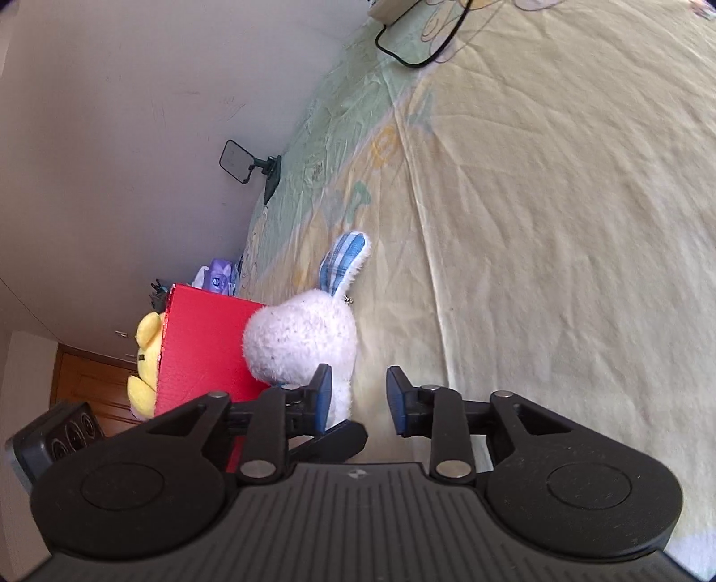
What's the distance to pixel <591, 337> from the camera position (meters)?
0.092 meters
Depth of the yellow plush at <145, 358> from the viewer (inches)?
10.1 inches
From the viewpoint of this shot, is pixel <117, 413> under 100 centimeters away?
no
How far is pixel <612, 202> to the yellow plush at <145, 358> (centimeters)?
34.5 centimeters
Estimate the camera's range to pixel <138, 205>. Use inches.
29.1 inches
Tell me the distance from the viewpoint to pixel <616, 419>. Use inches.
3.0 inches
